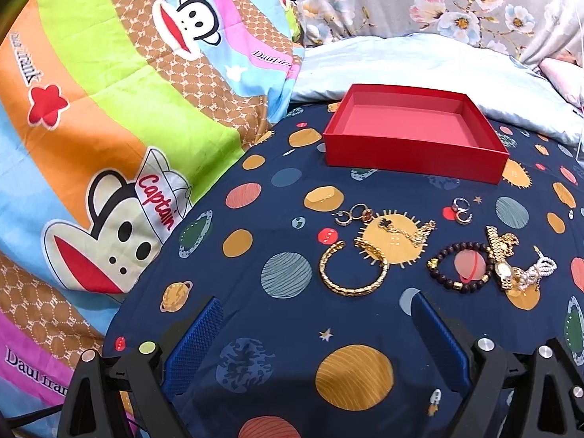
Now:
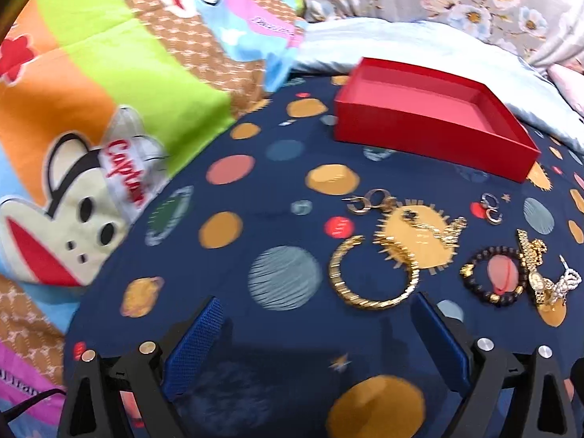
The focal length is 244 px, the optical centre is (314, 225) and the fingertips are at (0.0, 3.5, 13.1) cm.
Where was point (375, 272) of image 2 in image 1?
[355, 268]
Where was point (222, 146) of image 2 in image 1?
[235, 176]
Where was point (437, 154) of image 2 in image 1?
[413, 168]
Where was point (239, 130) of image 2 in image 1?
[248, 162]
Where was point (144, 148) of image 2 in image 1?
[171, 181]
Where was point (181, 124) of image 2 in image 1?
[199, 159]
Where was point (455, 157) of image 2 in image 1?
[429, 169]
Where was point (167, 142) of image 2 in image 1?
[189, 175]
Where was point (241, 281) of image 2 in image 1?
[254, 280]
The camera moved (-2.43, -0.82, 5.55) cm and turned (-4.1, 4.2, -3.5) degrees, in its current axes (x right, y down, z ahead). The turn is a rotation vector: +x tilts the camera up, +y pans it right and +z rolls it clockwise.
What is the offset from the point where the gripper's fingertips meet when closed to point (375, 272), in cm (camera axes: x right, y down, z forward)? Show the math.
In image 1: (355, 268)
Lens distortion: small
Corrected for the turn = (355, 268) rotated by (4.1, -4.2, 3.5) degrees = (334, 252)
Parallax in x = 334 - 375 = -41 px
Pixels from centre = 334 - 314 = 20 px
Depth = (focal length * move right - pixels from centre * move ahead) / parallax = (244 * (-2.43) - 20 * 5.55) / (-41) = (-592.92 - 111) / (-41) = -703.92 / (-41) = 17.2 cm
Right of the camera ≈ 4.4 cm
Down from the camera ≈ 3.5 cm
From the fingertips = (right, down, depth) - fingertips = (4.4, 3.5, 17.2) - (0.0, 3.5, 13.1) = (4.4, 0.0, 4.1) cm
Between the fingers? no
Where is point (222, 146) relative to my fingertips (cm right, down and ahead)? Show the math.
In image 1: (235, 176)
Lens distortion: small
Corrected for the turn = (235, 176) rotated by (4.1, -4.2, 3.5) degrees = (217, 150)
Parallax in x = 217 - 222 = -5 px, too small to triangulate
Depth by eye ≈ 27.2 cm
Right of the camera ≈ -11.2 cm
Down from the camera ≈ -9.6 cm
From the fingertips = (right, down, depth) - fingertips = (-11.2, -9.6, 27.2) - (0.0, 3.5, 13.1) = (-11.2, -13.1, 14.1) cm
Between the fingers? no
